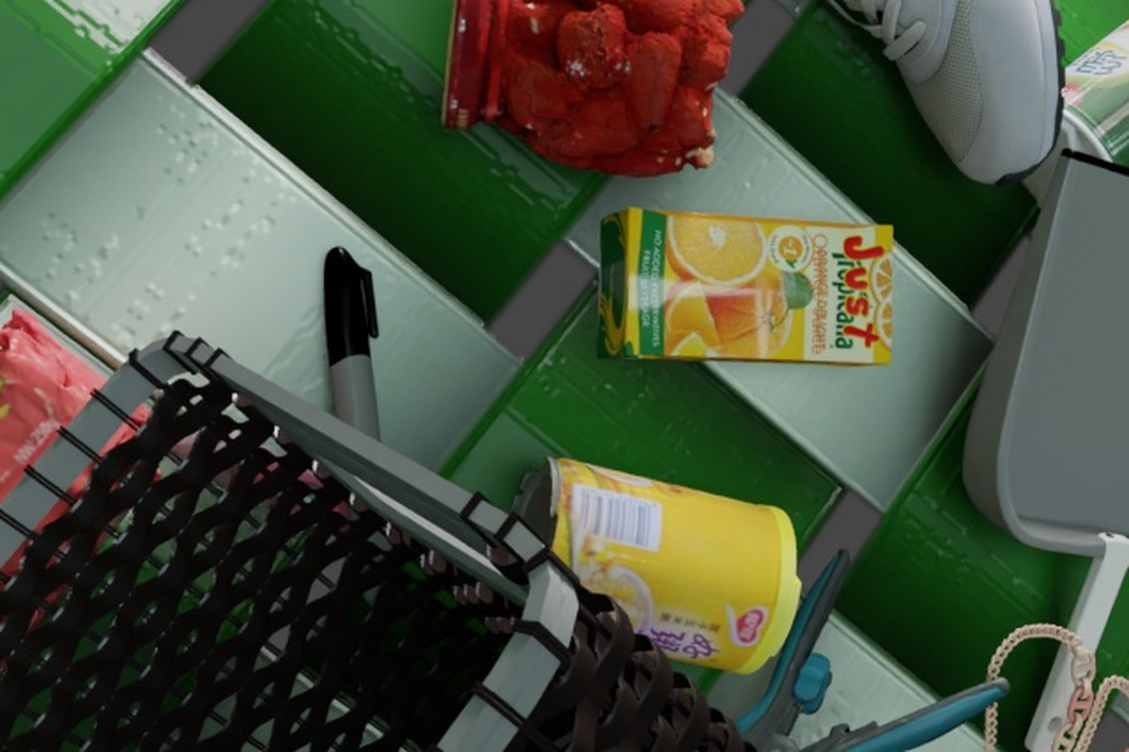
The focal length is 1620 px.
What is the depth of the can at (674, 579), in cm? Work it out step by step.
Opposite edges: (516, 511), (799, 577)
Real size ≈ 11.3 cm
Size in the image = √((799 - 516)² + (577 - 511)²) = 291 px
Distance = focal length × real size / size in the image = 1620 × 11.3 / 291 = 62.9 cm
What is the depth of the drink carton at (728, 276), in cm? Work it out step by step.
Opposite edges: (597, 283), (893, 292)
Real size ≈ 12.2 cm
Size in the image = √((893 - 597)² + (292 - 283)²) = 296 px
Distance = focal length × real size / size in the image = 1620 × 12.2 / 296 = 66.8 cm
